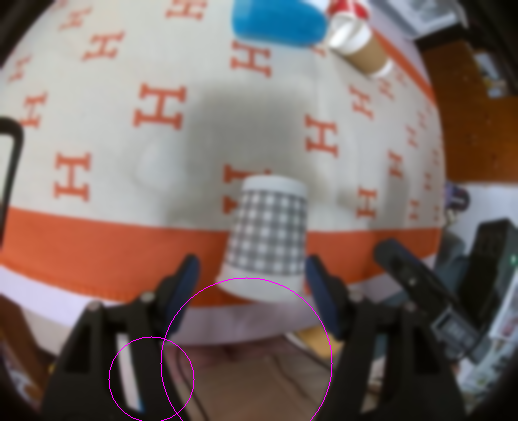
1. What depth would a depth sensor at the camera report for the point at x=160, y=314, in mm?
69 millimeters
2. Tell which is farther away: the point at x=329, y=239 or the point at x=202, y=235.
The point at x=329, y=239
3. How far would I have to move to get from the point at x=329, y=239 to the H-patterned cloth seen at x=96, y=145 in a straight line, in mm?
272 millimeters
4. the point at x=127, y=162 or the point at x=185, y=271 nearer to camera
The point at x=185, y=271
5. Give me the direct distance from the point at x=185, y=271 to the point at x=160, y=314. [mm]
33 millimeters
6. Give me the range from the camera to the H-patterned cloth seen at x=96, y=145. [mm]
136 millimeters
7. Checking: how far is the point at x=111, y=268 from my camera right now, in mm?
147 millimeters
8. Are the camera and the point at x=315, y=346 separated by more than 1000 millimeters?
Nope
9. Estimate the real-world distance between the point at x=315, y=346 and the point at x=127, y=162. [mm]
930 millimeters
